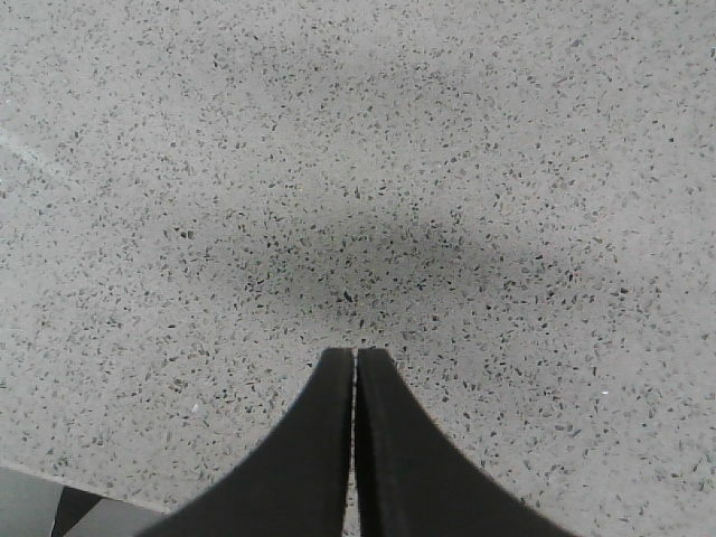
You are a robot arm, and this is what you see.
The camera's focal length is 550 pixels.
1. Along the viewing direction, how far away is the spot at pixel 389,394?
3.6 inches.
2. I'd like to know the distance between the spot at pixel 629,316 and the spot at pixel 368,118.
5.8 inches.
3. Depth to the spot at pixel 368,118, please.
10.7 inches.
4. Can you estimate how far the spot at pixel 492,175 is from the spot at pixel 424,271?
2.2 inches.
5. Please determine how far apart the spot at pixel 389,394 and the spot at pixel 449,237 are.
6.6 inches.
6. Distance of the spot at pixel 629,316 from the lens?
9.3 inches.
